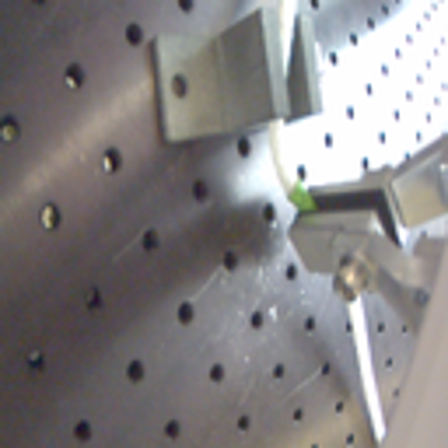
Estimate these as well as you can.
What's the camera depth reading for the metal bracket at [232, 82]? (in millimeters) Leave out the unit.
137
